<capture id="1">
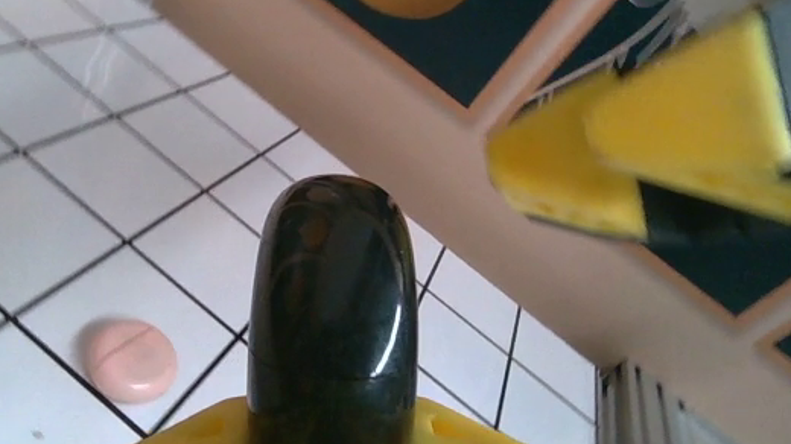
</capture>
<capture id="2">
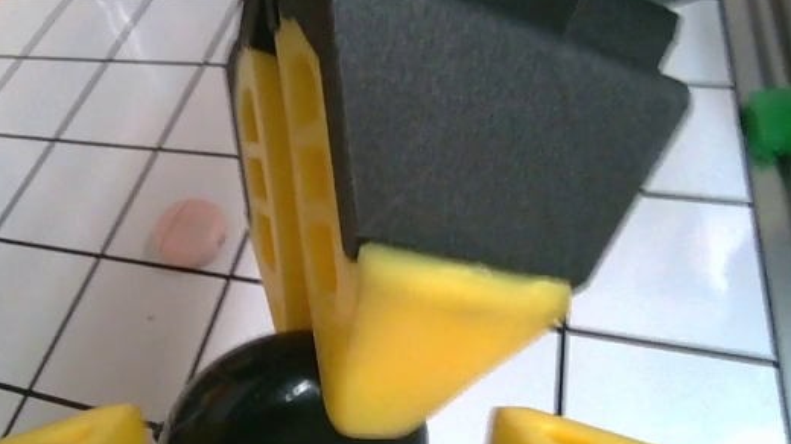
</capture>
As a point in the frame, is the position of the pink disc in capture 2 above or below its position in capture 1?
above
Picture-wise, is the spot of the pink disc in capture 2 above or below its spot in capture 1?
above
